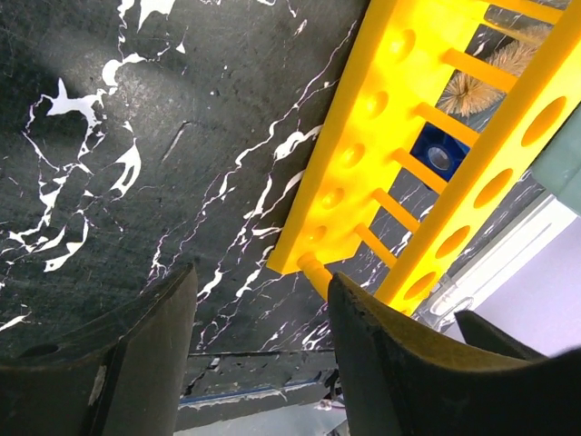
Need the farther of the spot at pixel [126, 390] and the spot at pixel [174, 150] from the camera.
The spot at pixel [174, 150].
the spot at pixel [218, 371] vs the spot at pixel [534, 103], which is further away
The spot at pixel [218, 371].
Report the depth value at the spot at pixel [183, 20]. In inches, please.
About 5.7 inches.
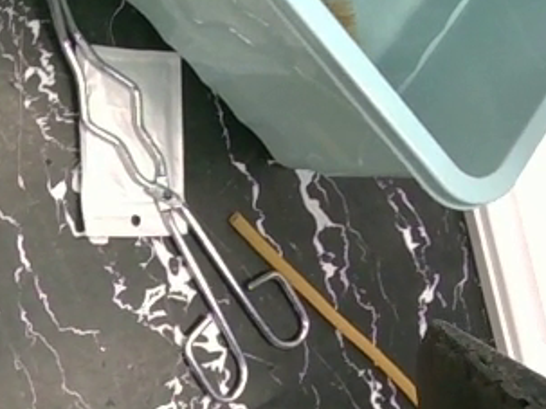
Need the farther of the spot at pixel [229, 96] and the spot at pixel [528, 118] from the camera.
The spot at pixel [229, 96].
the spot at pixel [134, 71] vs the spot at pixel [516, 258], which is further away
The spot at pixel [516, 258].
Report the depth value at the spot at pixel [518, 31]. In inches, please.
About 16.5 inches.
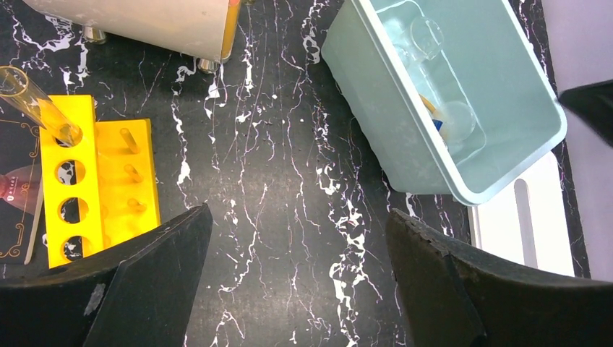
Need the farther of the spot at pixel [89, 224] and the spot at pixel [237, 105] from the camera.
The spot at pixel [237, 105].
the spot at pixel [212, 71] vs the spot at pixel [369, 197], which is further away
The spot at pixel [369, 197].
Report the depth value at the spot at pixel [340, 302]. In inches, please.
About 16.4 inches.
